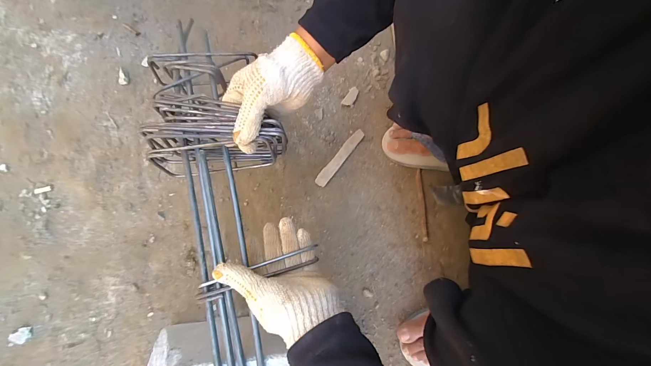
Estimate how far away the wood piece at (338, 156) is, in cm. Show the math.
Opposite edges: (361, 130), (317, 185)
True size ≈ 14.6 cm
Size in pixels = √((361 - 317)² + (185 - 130)²) = 70 px
Focal length ≈ 270 px
Distance from the camera = focal length · true size / size in pixels = 270 · 14.6 / 70 = 56.3 cm
